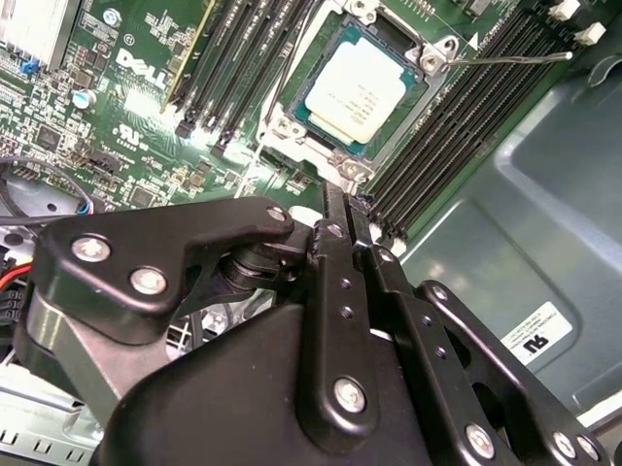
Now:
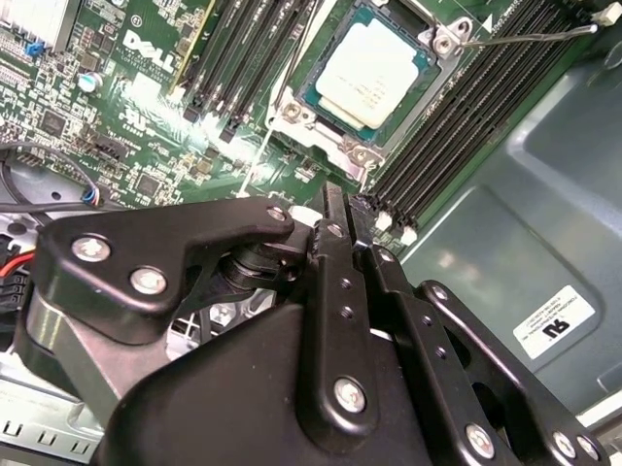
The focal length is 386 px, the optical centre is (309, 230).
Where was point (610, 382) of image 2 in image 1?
[585, 398]
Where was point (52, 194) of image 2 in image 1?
[48, 206]
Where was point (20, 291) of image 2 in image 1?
[15, 305]
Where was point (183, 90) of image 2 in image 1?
[174, 107]
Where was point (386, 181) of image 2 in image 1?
[376, 193]
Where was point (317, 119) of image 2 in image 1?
[307, 134]
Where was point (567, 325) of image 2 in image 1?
[546, 341]
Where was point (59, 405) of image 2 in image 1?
[54, 414]
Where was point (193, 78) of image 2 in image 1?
[185, 94]
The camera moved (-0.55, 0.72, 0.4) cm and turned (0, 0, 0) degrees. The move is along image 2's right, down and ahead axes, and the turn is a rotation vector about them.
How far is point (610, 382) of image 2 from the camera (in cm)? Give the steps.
Same point in image 1: (585, 398)
Lens distortion: small
Without the rotation = (585, 398) rotated by (0, 0, 0) degrees = (585, 398)
Parallax in x = 585 - 610 = -25 px
Pixels from centre = 585 - 309 = 276 px
Depth = (focal length · move right - pixels from centre · move ahead) / parallax = (386 · (-0.55) - 276 · 0.4) / (-25) = (-212.3 - 110.4) / (-25) = -322.7 / (-25) = 12.9 cm
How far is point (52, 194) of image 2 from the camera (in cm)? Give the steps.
Same point in image 1: (48, 206)
Lens distortion: small
Without the rotation = (48, 206) rotated by (0, 0, 0) degrees = (48, 206)
Parallax in y = 206 - 194 = 12 px
Pixels from centre = 206 - 230 = -24 px
Depth = (focal length · move down - pixels from centre · move ahead) / parallax = (386 · 0.72 - (-24) · 0.4) / 12 = (277.92 - (-9.6)) / 12 = 287.52 / 12 = 24.0 cm
